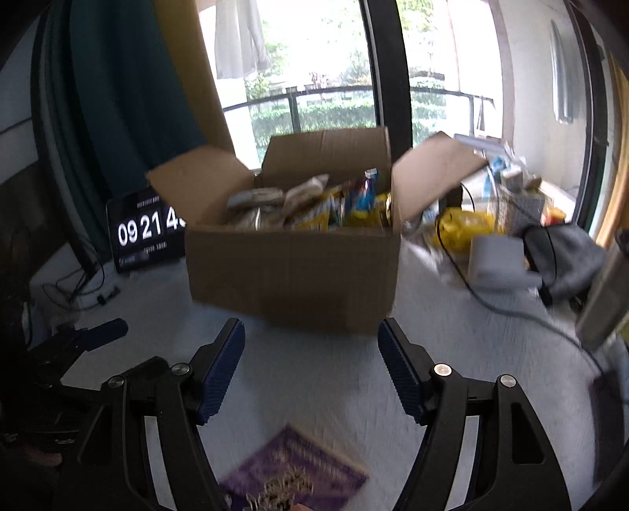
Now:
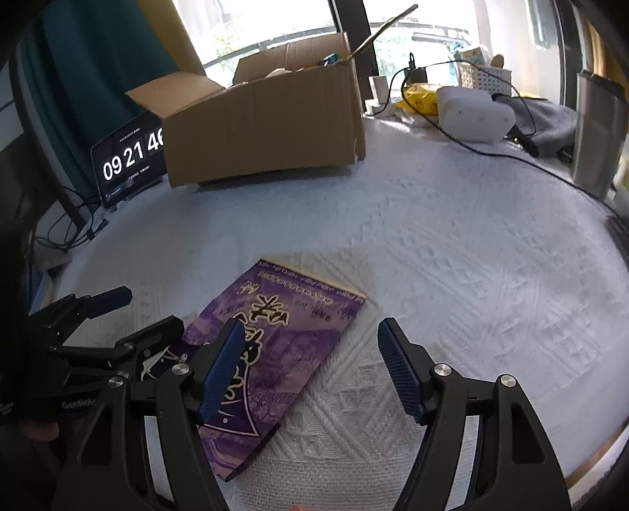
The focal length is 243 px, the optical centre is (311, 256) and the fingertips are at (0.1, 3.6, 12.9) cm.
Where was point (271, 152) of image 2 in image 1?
[302, 310]
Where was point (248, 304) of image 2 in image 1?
[281, 471]
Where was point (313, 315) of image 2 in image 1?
[331, 488]
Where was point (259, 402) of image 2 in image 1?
out of view
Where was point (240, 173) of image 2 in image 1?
[267, 317]
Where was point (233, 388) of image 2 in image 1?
out of view
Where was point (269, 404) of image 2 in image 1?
out of view
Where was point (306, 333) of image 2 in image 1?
[325, 499]
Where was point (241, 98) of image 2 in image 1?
[276, 244]
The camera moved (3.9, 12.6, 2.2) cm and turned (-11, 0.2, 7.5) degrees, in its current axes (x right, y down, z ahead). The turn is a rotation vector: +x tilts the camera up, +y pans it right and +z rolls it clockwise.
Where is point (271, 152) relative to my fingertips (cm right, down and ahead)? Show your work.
In image 1: (302, 310)
Lens distortion: too large to triangulate
Estimated depth ≈ 25.2 cm
Right of the camera ≈ -4.5 cm
Down from the camera ≈ -11.7 cm
From the fingertips = (right, down, depth) − fingertips = (-4.5, -11.7, 25.2) − (0.1, 3.6, 12.9) = (-4.6, -15.3, 12.3) cm
Between the fingers? no
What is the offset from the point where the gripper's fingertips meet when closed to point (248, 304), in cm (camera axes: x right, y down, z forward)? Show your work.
In image 1: (281, 471)
Lens distortion: too large to triangulate
Estimated depth ≈ 16.1 cm
Right of the camera ≈ -4.4 cm
Down from the camera ≈ 3.3 cm
From the fingertips = (right, down, depth) − fingertips = (-4.4, 3.3, 16.1) − (0.1, 3.6, 12.9) = (-4.5, -0.3, 3.2) cm
Between the fingers? no
